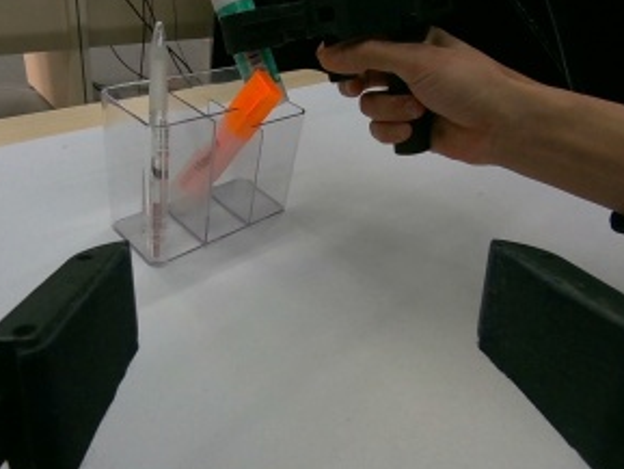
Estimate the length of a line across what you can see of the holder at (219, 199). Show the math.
True span ≈ 13.1 cm
Edge pixels: (109, 179), (295, 151)
Apparent span = √((295 − 109)² + (179 − 151)²) = 188 px
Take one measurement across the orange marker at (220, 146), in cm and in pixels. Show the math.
True span ≈ 8.8 cm
Edge pixels: (185, 192), (271, 81)
Apparent span = √((271 − 185)² + (192 − 81)²) = 140 px
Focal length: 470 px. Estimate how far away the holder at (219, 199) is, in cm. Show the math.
Depth = focal length × true span ÷ apparent span = 470 × 13.1 ÷ 188 = 32.8 cm
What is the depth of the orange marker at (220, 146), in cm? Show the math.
Depth = focal length × true span ÷ apparent span = 470 × 8.8 ÷ 140 = 29.5 cm
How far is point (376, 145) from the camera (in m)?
0.52
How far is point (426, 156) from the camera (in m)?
0.51
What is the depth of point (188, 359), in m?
0.26
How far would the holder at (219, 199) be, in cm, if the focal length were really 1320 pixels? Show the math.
Depth = focal length × true span ÷ apparent span = 1320 × 13.1 ÷ 188 = 92.0 cm
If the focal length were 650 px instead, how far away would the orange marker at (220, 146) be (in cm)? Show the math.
Depth = focal length × true span ÷ apparent span = 650 × 8.8 ÷ 140 = 40.9 cm
